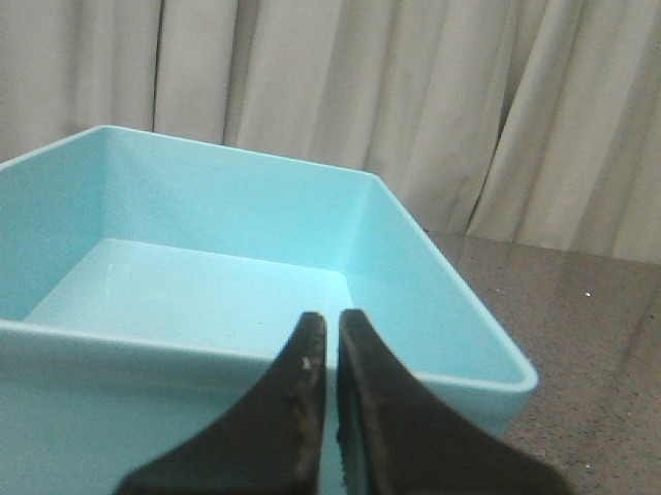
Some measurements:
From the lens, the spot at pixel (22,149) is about 0.635 m away.
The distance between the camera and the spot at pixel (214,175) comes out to 0.447 m.
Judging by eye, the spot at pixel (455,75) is 0.631 m from the camera.
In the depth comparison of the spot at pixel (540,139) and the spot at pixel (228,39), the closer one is the spot at pixel (228,39).
